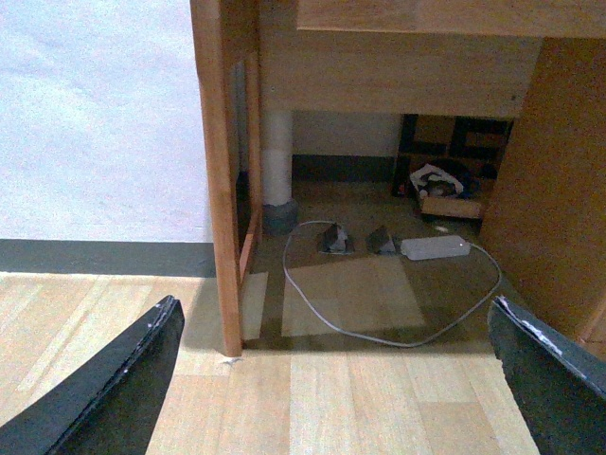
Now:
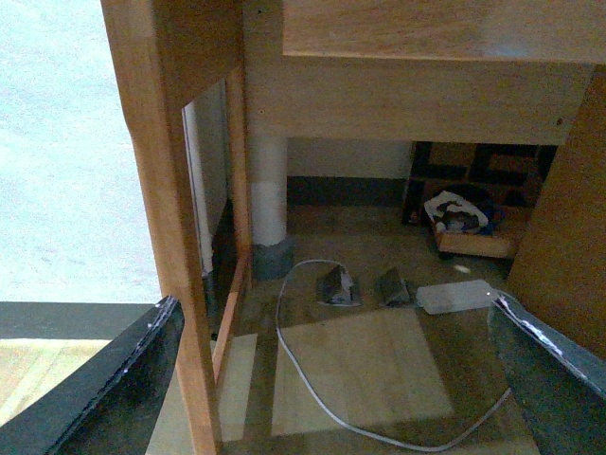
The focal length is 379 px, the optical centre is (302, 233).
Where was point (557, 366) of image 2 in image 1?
on the gripper
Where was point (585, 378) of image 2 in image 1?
on the gripper
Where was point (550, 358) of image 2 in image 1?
on the gripper
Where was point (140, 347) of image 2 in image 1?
on the gripper
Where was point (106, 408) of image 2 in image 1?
on the gripper
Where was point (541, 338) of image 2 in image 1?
on the gripper
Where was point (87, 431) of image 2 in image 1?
on the gripper
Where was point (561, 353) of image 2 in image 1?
on the gripper
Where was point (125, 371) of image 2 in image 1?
on the gripper
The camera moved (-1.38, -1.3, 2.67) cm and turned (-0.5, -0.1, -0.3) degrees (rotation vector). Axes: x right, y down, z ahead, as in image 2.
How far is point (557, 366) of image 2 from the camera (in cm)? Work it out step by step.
In image 1: it moves with the camera, so can't triangulate
Depth ≈ 7.6 cm
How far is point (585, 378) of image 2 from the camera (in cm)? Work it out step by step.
In image 1: it moves with the camera, so can't triangulate
Depth ≈ 7.0 cm
